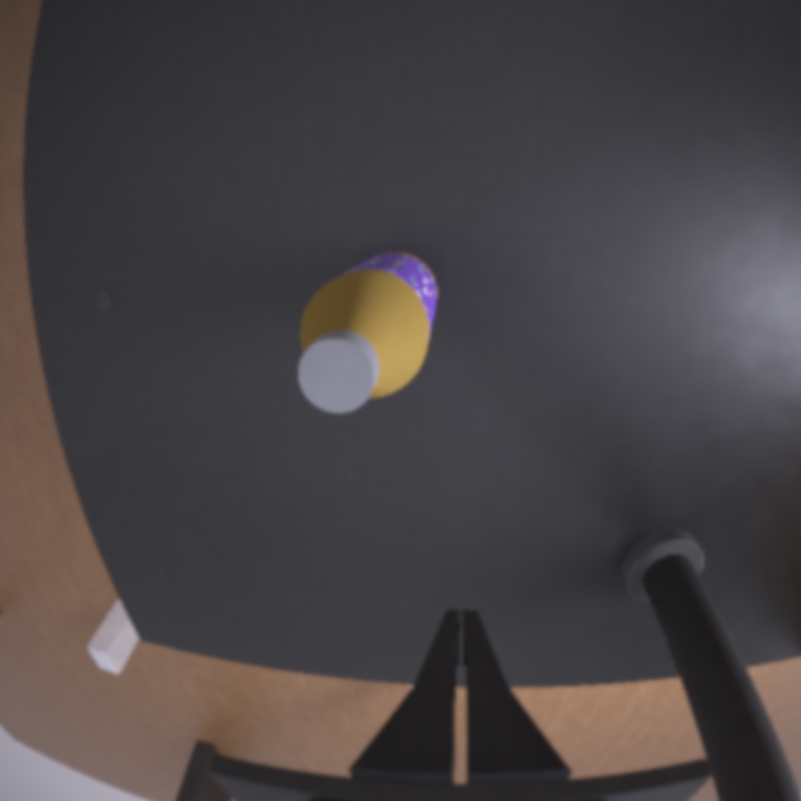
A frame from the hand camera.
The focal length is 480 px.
How much must you move, and which ways, to put your fingers on the bottle? Round it. Reply in plain English.
In the end effector's own frame, reaching the bottle takes a move of 4 centimeters to the left, 8 centimeters up and 9 centimeters forward.
Question for the scene: gripper goes 6 centimeters ahead in its facing direction — is the spot at pixel [368, 337] still beyond it?
yes
In the wrist view, how should the gripper be shifted to sit in line with the spot at pixel [368, 337]? Round it. Reply in plain English.
For a straight-on approach to the spot at pixel [368, 337], shift the end effector 4 centimeters to the left and 7 centimeters up.
